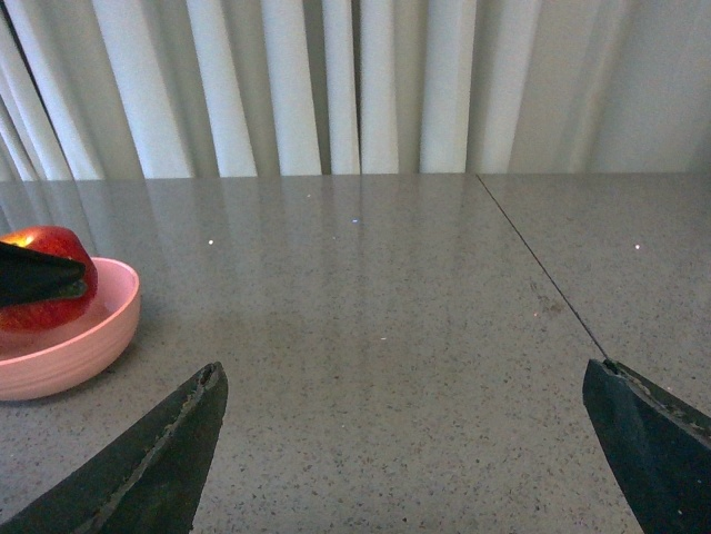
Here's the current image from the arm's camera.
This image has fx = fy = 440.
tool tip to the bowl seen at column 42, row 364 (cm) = 25
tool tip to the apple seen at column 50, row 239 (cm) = 26
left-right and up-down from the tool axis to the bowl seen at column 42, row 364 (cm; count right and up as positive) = [-19, -10]
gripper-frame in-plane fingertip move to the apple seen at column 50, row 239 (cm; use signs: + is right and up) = [-19, -5]
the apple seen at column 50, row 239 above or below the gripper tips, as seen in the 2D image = above
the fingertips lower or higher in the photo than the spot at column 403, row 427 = higher
